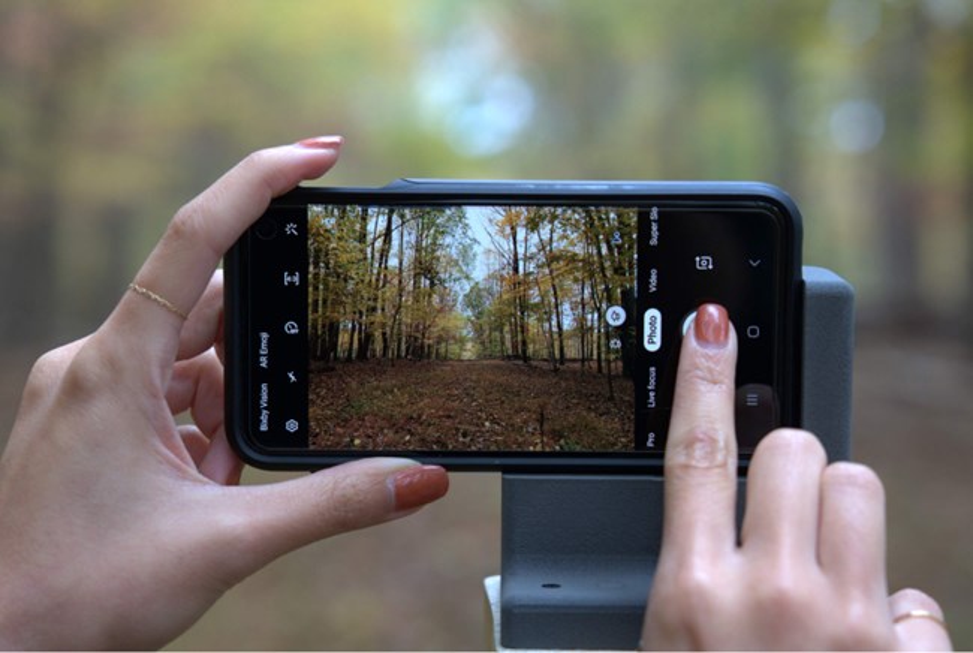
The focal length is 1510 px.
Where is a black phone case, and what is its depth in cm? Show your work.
Location: (503, 196)
Edges: (229, 358), (800, 250)
Size in pixels = sqrt((800 - 229)^2 + (358 - 250)^2) = 581 px
Actual size ≈ 15.7 cm
Depth = focal length * actual size / size in pixels = 1510 * 15.7 / 581 = 40.8 cm
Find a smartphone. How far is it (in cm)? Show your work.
Location: (503, 319)
Edges: (229, 342), (800, 292)
Size in pixels = sqrt((800 - 229)^2 + (342 - 292)^2) = 573 px
Actual size ≈ 15.6 cm
Depth = focal length * actual size / size in pixels = 1510 * 15.6 / 573 = 41.1 cm
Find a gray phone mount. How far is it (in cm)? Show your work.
Location: (620, 515)
Edges: (494, 632), (853, 300)
Size in pixels = sqrt((853 - 494)^2 + (632 - 300)^2) = 489 px
Actual size ≈ 12.9 cm
Depth = focal length * actual size / size in pixels = 1510 * 12.9 / 489 = 39.8 cm
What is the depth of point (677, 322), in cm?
40.7
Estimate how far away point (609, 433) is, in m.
0.409
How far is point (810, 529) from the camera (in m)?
0.341
